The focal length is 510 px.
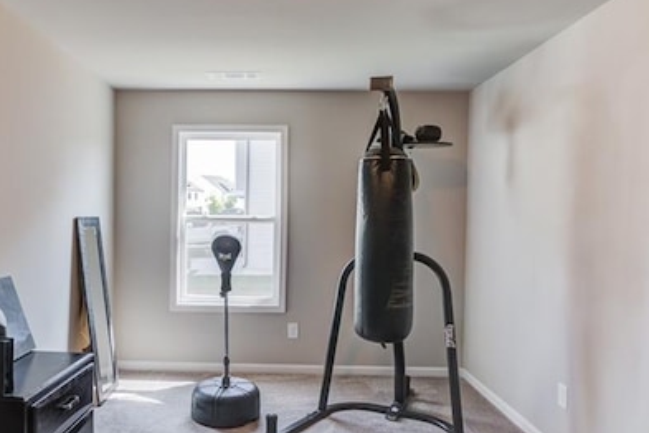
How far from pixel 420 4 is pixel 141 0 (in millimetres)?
1365

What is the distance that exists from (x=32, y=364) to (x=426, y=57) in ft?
9.58

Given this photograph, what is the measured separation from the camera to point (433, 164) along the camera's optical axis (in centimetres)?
443

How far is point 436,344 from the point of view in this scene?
14.5 ft

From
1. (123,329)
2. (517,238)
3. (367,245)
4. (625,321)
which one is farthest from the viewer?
(123,329)

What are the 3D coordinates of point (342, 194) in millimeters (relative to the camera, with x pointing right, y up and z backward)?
(133, 185, -4361)

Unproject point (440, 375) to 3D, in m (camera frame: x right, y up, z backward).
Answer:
(0.93, -1.32, -4.40)

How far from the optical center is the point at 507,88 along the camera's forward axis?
375 cm

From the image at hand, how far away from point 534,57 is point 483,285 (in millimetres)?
1673

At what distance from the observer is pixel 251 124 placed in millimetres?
4295

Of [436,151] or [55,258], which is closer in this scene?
[55,258]

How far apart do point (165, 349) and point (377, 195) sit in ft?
8.01

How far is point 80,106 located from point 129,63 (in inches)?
18.3

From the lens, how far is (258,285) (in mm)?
4367

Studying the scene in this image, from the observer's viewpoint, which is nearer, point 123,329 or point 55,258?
point 55,258

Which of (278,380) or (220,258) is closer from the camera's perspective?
(220,258)

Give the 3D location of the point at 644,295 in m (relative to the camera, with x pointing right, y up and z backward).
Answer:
(1.35, -0.34, -2.39)

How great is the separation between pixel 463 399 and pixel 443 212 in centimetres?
147

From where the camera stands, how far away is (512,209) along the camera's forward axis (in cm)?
363

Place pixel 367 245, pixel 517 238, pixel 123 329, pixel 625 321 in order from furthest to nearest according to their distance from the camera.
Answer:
1. pixel 123 329
2. pixel 517 238
3. pixel 367 245
4. pixel 625 321

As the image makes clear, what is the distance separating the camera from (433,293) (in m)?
4.43

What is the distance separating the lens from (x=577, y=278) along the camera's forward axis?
2.88m

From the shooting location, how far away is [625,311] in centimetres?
250
